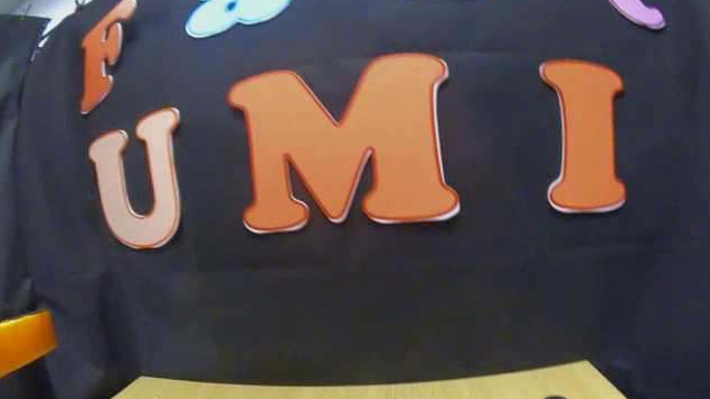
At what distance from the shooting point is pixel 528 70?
487 mm

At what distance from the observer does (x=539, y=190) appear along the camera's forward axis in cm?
50.7

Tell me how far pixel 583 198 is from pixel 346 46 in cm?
45.8

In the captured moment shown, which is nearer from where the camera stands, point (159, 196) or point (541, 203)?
point (541, 203)

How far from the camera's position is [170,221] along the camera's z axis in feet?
1.90

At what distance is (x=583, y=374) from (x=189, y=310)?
802mm

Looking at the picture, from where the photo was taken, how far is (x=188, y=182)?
56.4cm

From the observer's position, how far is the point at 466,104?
503mm

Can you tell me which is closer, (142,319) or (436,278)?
(436,278)

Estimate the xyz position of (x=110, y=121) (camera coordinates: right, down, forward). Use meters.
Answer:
(-0.481, -0.207, 0.579)

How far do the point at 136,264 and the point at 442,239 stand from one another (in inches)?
22.52

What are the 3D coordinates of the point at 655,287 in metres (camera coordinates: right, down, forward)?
(0.594, 0.157, 0.502)

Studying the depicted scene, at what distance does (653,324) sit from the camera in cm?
50.2

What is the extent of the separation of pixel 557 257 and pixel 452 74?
0.37 metres

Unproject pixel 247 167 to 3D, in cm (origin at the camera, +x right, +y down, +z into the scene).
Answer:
(-16.8, -6.3, 54.8)

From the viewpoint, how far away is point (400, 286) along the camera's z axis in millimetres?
548

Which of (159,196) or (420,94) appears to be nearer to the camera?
(420,94)

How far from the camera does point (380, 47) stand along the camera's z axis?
507 mm

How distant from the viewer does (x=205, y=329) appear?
0.60 metres

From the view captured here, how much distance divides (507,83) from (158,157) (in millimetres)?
588

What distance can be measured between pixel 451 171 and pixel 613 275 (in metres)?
0.38
